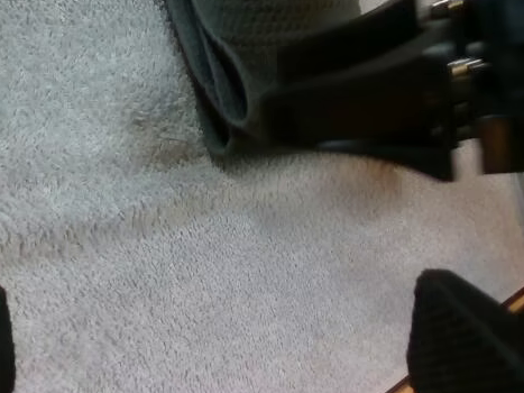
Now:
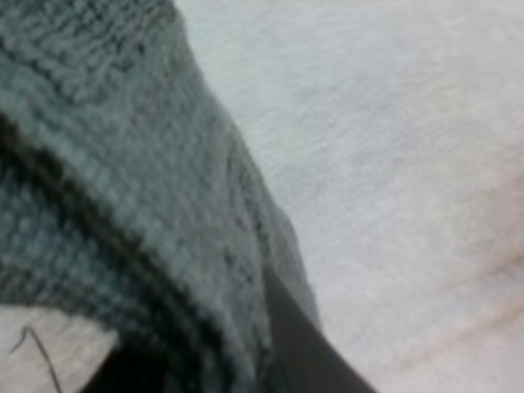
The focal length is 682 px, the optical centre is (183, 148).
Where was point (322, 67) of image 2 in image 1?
out of view
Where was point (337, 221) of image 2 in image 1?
[49, 63]
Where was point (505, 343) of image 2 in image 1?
[261, 228]
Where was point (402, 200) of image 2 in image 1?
[127, 59]
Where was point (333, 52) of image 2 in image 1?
out of view
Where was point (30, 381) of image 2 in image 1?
out of view
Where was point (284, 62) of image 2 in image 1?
out of view
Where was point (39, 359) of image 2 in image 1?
out of view
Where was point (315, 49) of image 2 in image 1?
out of view
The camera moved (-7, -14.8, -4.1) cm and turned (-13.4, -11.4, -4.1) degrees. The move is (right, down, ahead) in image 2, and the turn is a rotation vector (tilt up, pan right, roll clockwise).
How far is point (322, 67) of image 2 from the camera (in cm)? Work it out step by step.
In image 1: out of view, so can't triangulate
Depth by eye ≈ 33.3 cm
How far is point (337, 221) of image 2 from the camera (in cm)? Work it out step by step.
In image 1: (49, 63)
Lens distortion: small
With the camera's turn undone = (49, 63) rotated by (13.4, 11.4, 4.1) degrees = (196, -109)
Disparity in y = -109 - 221 = -330 px
Pixels from centre = -109 - 148 = -257 px
Depth = (focal length × move down - pixels from centre × move ahead) / disparity = (682 × (-14.8) - (-257) × (-4.1)) / (-330) = (-10093.6 - 1053.7) / (-330) = -11147.3 / (-330) = 33.8 cm
